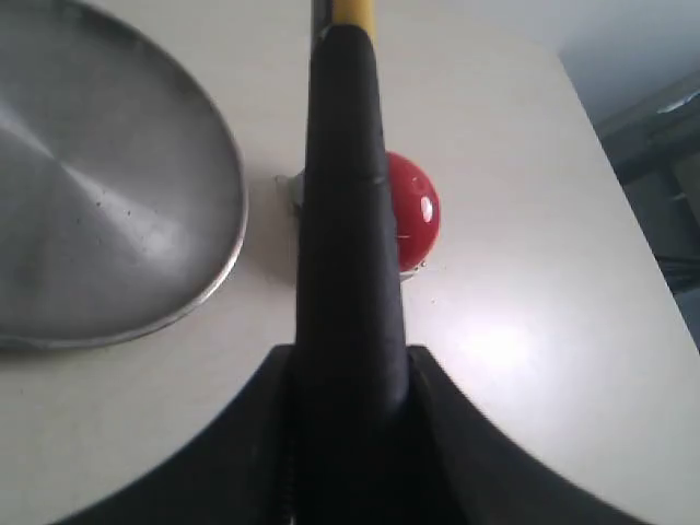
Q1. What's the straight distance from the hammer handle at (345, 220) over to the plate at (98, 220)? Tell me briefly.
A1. Close to 21.2 centimeters.

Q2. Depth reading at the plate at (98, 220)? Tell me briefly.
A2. That's 27.5 centimeters.

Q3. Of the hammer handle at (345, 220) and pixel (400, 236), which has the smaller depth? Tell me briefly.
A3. The hammer handle at (345, 220) is closer.

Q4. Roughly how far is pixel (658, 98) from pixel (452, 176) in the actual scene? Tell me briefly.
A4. About 91.9 centimeters, straight-line.

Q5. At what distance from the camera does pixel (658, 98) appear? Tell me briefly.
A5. 119.7 centimeters or so.

